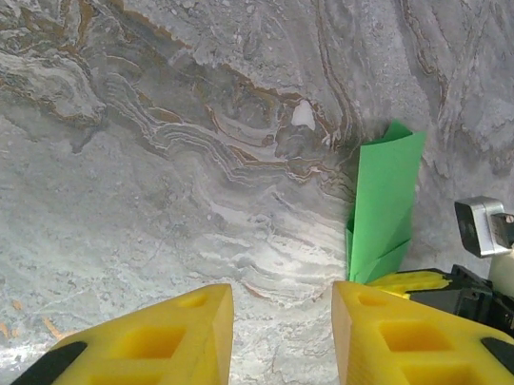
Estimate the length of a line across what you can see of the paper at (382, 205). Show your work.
Real size: about 13.1 cm
Endpoints: (372, 278), (395, 122)
Size in the image = sqrt((395 - 372)^2 + (278 - 122)^2) = 158 px
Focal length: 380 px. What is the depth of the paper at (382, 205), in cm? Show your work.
Distance = focal length * real size / size in the image = 380 * 13.1 / 158 = 31.5 cm
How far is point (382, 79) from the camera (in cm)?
29.6
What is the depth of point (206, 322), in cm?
7.0
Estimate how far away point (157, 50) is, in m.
0.172
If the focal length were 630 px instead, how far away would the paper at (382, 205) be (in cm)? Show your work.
Distance = focal length * real size / size in the image = 630 * 13.1 / 158 = 52.2 cm
